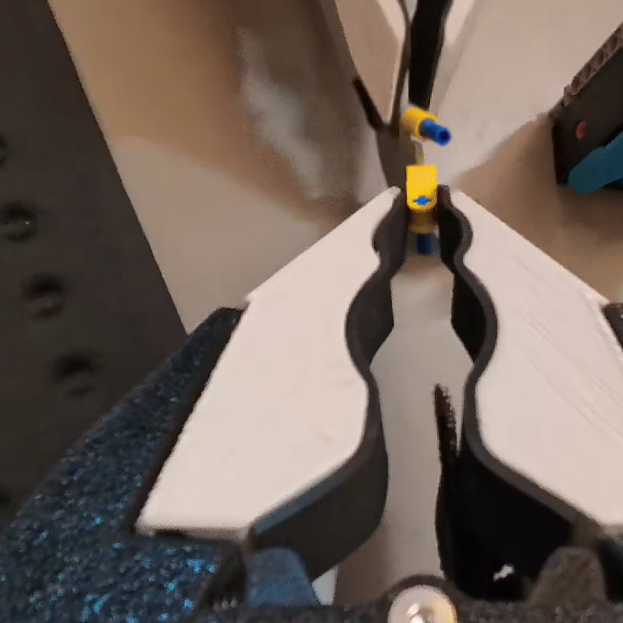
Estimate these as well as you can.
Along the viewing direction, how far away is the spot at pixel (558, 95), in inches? About 8.1 in
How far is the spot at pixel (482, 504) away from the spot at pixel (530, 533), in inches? About 0.3 in
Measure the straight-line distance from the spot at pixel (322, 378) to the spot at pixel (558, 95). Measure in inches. About 7.1 in
